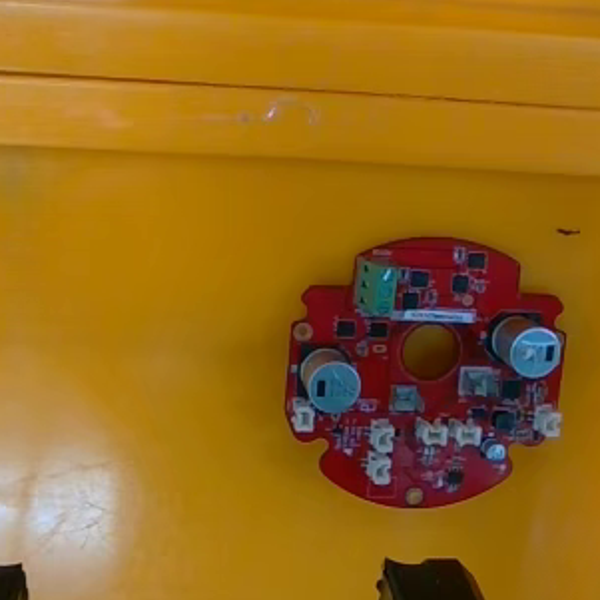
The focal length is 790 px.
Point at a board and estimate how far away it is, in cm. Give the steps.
Position in the image: (423, 371)
Edge pixels: (289, 365), (560, 379)
Size in pixels = √((560 - 289)² + (379 - 365)²) = 271 px
Actual size ≈ 9.0 cm
Depth = focal length × actual size / size in pixels = 790 × 9.0 / 271 = 26.2 cm
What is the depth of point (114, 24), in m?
0.162
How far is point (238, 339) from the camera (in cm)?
25.6
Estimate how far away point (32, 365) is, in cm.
25.5
